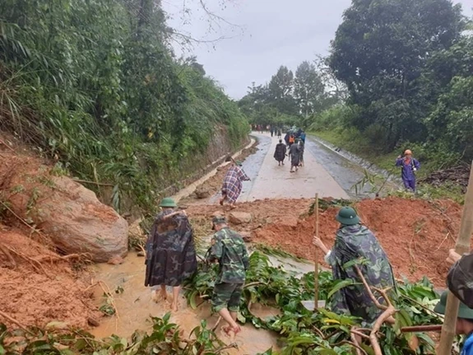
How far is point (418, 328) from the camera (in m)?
3.042
